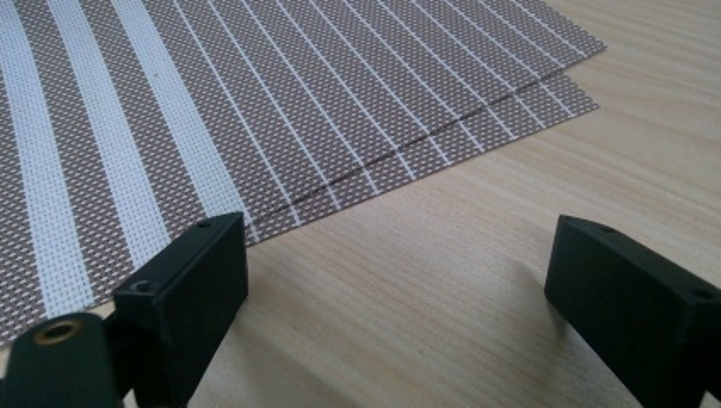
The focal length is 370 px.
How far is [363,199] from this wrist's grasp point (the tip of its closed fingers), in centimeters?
1.2

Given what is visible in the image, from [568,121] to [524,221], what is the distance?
0.05 m

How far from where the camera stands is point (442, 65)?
0.471 ft

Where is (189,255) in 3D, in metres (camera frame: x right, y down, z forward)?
(-0.029, 0.009, 0.064)

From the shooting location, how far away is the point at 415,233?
0.11m

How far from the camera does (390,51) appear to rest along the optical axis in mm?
147

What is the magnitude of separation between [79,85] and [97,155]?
1.44 inches

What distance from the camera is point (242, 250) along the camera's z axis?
0.08 m

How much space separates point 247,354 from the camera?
95mm

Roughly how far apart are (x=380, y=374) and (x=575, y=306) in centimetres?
4.8

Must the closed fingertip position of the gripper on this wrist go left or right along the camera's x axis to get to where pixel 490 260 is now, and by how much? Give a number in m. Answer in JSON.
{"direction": "right", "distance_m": 0.029}

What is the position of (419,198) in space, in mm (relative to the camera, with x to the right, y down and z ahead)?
(19, -2, 116)

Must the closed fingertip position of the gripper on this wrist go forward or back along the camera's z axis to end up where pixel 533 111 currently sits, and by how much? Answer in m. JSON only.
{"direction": "forward", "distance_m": 0.020}

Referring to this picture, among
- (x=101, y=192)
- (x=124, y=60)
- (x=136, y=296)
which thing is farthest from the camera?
(x=124, y=60)

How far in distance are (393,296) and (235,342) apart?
0.04 meters

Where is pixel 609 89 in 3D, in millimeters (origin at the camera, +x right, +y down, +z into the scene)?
(94, -43, 138)

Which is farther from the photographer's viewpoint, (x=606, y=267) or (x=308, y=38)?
(x=308, y=38)

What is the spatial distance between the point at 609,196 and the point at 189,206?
0.13m

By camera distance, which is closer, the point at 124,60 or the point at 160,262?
the point at 160,262

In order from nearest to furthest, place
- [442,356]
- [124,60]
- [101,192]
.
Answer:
[442,356], [101,192], [124,60]

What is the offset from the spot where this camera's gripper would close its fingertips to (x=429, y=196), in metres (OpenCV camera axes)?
(0.013, -0.009, 0.004)

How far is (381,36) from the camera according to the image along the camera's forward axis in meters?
0.15

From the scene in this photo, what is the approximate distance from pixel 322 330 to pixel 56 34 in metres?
0.16

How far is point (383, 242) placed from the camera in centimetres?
11.0

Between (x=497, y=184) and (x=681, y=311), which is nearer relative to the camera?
(x=681, y=311)

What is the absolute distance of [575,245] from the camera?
0.08 meters

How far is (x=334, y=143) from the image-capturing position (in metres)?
0.13
